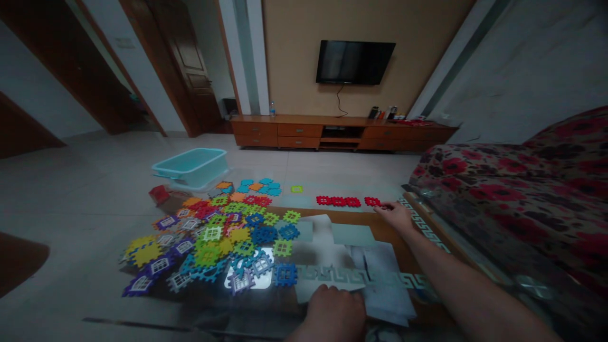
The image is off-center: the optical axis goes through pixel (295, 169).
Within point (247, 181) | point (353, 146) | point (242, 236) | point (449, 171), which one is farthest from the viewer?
point (353, 146)

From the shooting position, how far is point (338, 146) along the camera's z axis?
6.314ft

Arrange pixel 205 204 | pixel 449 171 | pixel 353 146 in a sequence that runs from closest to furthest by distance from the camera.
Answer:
pixel 205 204 < pixel 449 171 < pixel 353 146

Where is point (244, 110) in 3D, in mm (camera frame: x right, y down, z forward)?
(-657, -1009, 1883)

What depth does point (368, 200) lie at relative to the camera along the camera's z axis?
1.810ft

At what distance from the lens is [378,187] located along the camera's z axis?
5.022 ft

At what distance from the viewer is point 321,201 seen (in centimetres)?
55.8

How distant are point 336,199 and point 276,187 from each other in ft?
0.836

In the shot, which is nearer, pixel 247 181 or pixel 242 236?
pixel 242 236

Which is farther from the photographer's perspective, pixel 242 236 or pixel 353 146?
pixel 353 146

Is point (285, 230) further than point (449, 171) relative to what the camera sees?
No

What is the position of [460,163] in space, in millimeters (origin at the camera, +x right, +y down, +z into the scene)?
(939, -47, 836)

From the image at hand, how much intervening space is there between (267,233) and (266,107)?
192.4 centimetres

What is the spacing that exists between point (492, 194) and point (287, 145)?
1654 mm

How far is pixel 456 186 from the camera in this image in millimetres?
832

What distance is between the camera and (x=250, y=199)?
0.562 m

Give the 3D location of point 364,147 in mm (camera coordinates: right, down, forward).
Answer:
(880, -382, 1889)

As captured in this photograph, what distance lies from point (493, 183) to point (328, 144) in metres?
1.391

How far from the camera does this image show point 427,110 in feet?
5.868

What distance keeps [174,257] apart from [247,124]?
1609 mm

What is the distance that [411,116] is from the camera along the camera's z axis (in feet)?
6.139

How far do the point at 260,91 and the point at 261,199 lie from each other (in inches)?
69.33

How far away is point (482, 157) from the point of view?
83.8 centimetres
